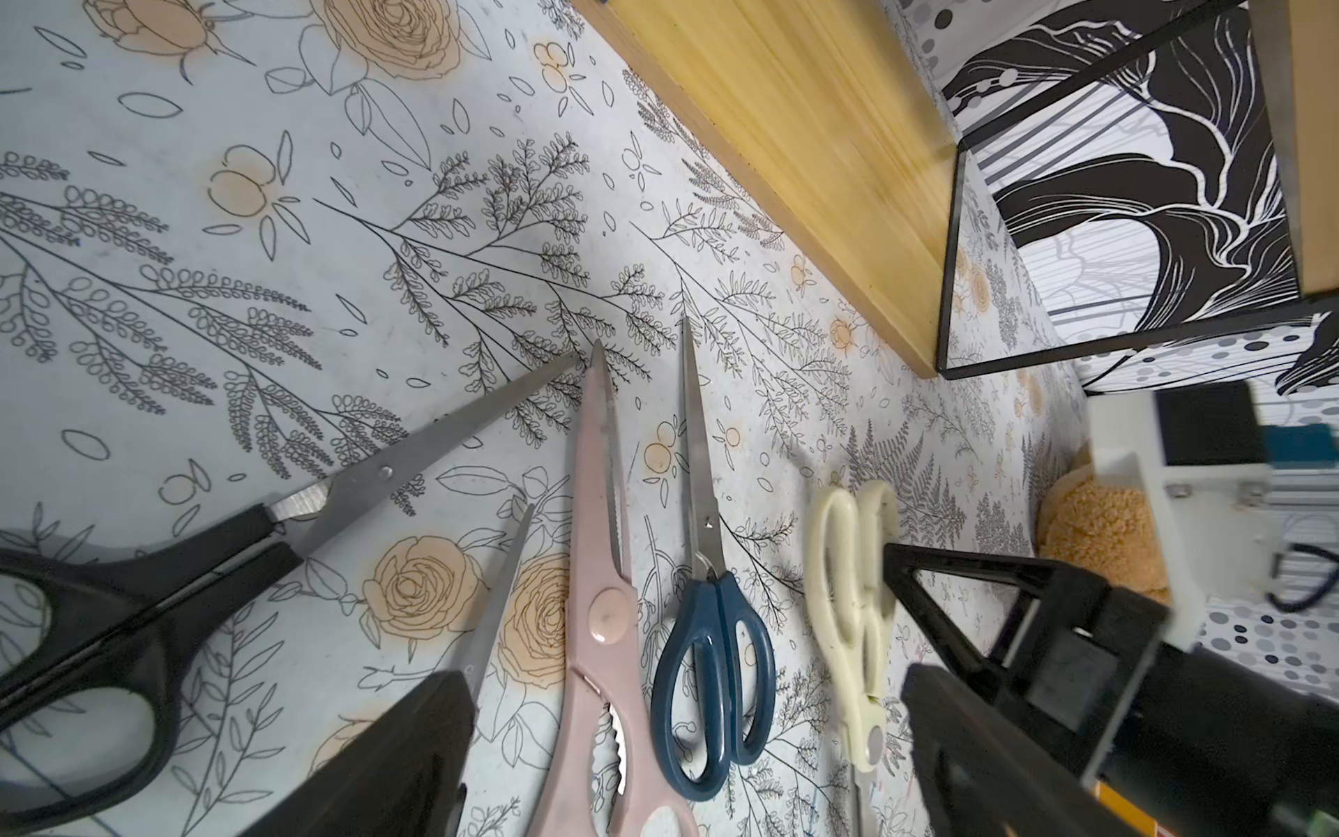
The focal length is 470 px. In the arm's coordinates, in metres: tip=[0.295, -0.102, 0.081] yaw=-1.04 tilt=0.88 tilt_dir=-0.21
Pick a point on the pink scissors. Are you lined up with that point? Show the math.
Pink scissors: pixel (602, 655)
Where the gripper would land, going straight down: (533, 616)
Error right in the picture ≈ 0.020 m
Error up in the picture ≈ -0.013 m
Picture right, in the arm's axes = (cos(yaw), sin(yaw)) = (cos(-1.04), sin(-1.04)) = (0.506, -0.862)
Picture up, in the arm's axes = (-sin(yaw), cos(yaw)) = (0.862, 0.506)
Move = error right * picture right + error up * picture up = 0.020 * (0.506, -0.862) + (-0.013) * (0.862, 0.506) = (-0.001, -0.024) m
Target = tip + move = (0.295, -0.102) + (-0.001, -0.024) = (0.294, -0.126) m
Length of the move = sqrt((-0.001)^2 + (-0.024)^2) = 0.024 m
Lined up (within 0.02 m)? 0.024 >= 0.02, so no
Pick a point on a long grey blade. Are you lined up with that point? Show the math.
Long grey blade: pixel (369, 480)
Where the gripper would land, going straight down: (533, 616)
Error right in the picture ≈ -0.048 m
Error up in the picture ≈ 0.040 m
Picture right, in the arm's axes = (cos(yaw), sin(yaw)) = (cos(-1.04), sin(-1.04)) = (0.506, -0.862)
Picture up, in the arm's axes = (-sin(yaw), cos(yaw)) = (0.862, 0.506)
Move = error right * picture right + error up * picture up = -0.048 * (0.506, -0.862) + 0.040 * (0.862, 0.506) = (0.010, 0.062) m
Target = tip + move = (0.295, -0.102) + (0.010, 0.062) = (0.305, -0.040) m
Length of the move = sqrt(0.010^2 + 0.062^2) = 0.063 m
Lined up (within 0.02 m)? 0.063 >= 0.02, so no
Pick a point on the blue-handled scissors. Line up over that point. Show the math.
Blue-handled scissors: pixel (713, 608)
Where the gripper would land, going straight down: (533, 616)
Error right in the picture ≈ 0.067 m
Error up in the picture ≈ -0.005 m
Picture right, in the arm's axes = (cos(yaw), sin(yaw)) = (cos(-1.04), sin(-1.04)) = (0.506, -0.862)
Picture up, in the arm's axes = (-sin(yaw), cos(yaw)) = (0.862, 0.506)
Move = error right * picture right + error up * picture up = 0.067 * (0.506, -0.862) + (-0.005) * (0.862, 0.506) = (0.030, -0.060) m
Target = tip + move = (0.295, -0.102) + (0.030, -0.060) = (0.325, -0.162) m
Length of the move = sqrt(0.030^2 + (-0.060)^2) = 0.067 m
Lined up before the move (within 0.02 m)? 0.067 >= 0.02, so no
